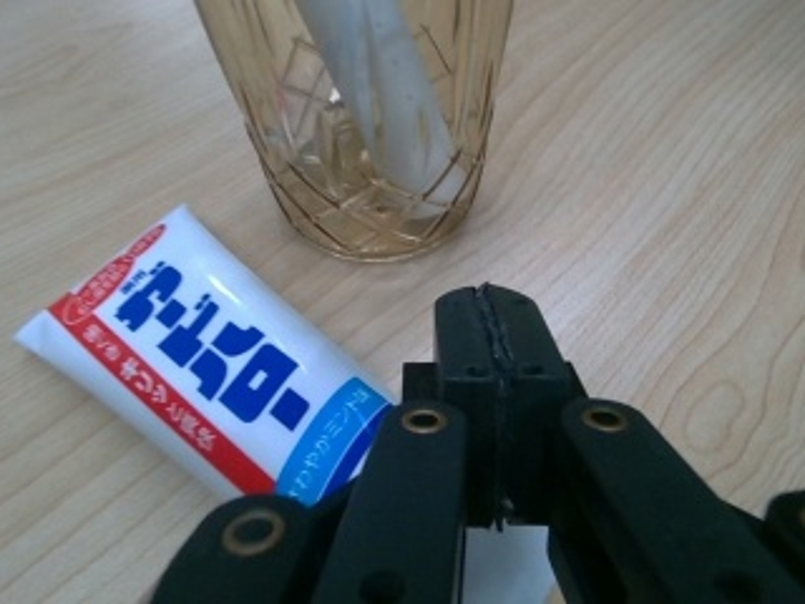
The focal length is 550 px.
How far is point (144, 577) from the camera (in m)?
0.130
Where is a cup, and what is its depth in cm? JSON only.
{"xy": [360, 76], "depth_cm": 12.2}
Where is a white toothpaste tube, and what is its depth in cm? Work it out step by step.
Location: (172, 333)
Endpoints: (154, 440), (281, 300)
Span in the image = √((281 − 154)² + (440 − 300)²) = 189 px
Real span ≈ 4.4 cm
Distance from the camera = focal length × real span ÷ span in the image = 550 × 4.4 ÷ 189 = 12.8 cm
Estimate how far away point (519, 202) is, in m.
0.191
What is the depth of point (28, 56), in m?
0.229
